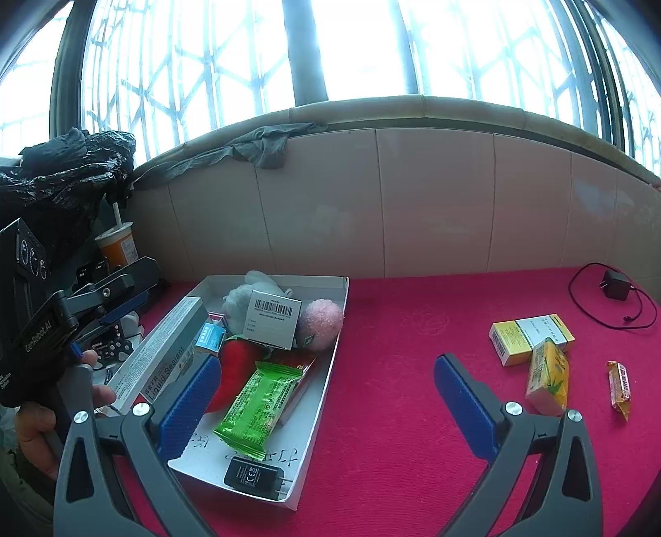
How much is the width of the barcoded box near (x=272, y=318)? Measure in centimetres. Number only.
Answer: 5.0
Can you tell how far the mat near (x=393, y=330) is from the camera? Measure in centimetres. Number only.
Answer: 32.1
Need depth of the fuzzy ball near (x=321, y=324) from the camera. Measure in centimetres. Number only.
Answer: 25.2
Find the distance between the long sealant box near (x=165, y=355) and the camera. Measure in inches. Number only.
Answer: 8.6
